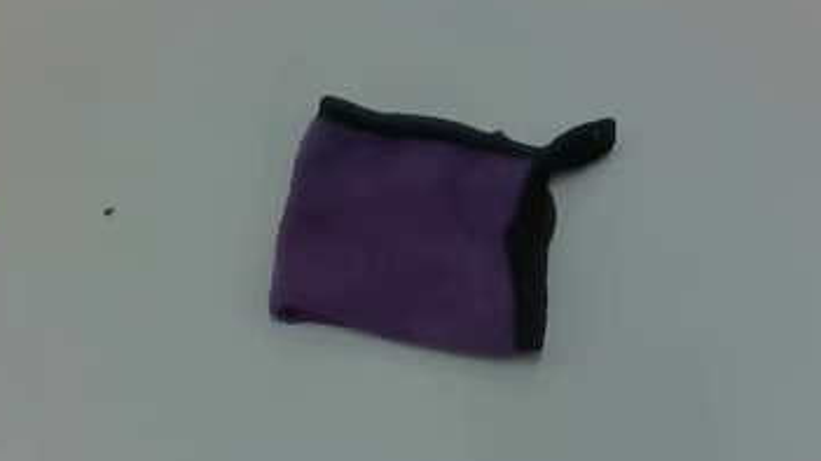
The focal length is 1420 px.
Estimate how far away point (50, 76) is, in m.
0.639
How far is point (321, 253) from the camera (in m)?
0.580
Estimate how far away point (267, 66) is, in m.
0.646
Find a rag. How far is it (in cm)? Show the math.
Position in the image: (415, 230)
Opposite edges: (289, 198), (550, 238)
Size in pixels = sqrt((550 - 289)^2 + (238 - 198)^2) = 264 px
Real size: about 11.0 cm
Depth = focal length * real size / size in pixels = 1420 * 11.0 / 264 = 59.2 cm
